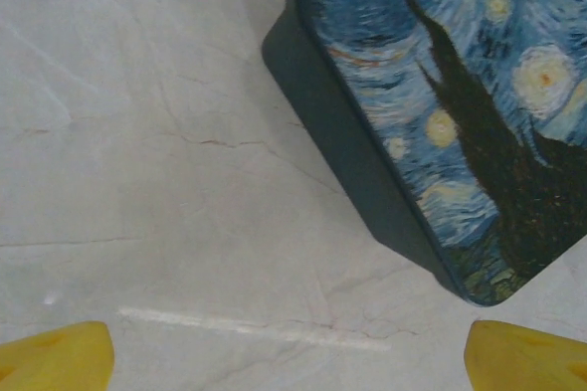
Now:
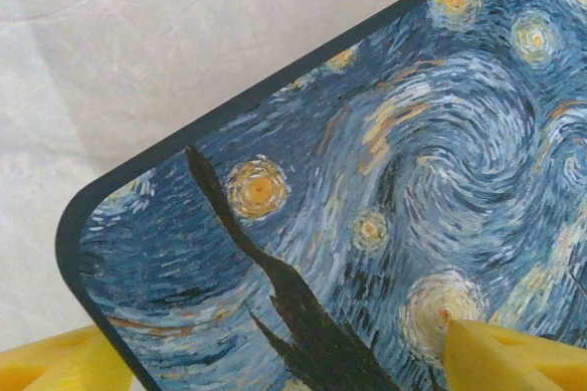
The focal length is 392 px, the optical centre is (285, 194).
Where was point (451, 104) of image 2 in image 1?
out of view
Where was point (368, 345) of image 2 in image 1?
moved
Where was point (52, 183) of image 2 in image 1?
out of view
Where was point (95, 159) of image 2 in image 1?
out of view
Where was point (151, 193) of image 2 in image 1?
moved
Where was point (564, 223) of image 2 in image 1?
out of view
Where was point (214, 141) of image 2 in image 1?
out of view
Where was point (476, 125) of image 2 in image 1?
out of view
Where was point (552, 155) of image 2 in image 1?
out of view
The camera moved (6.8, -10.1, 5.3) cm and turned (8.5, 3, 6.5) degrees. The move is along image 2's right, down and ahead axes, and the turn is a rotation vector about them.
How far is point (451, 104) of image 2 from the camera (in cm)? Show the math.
In image 1: out of view, so can't triangulate
Estimated depth ≈ 9.5 cm
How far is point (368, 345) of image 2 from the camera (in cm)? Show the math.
In image 1: it moved, so can't triangulate
Estimated depth ≈ 8.7 cm
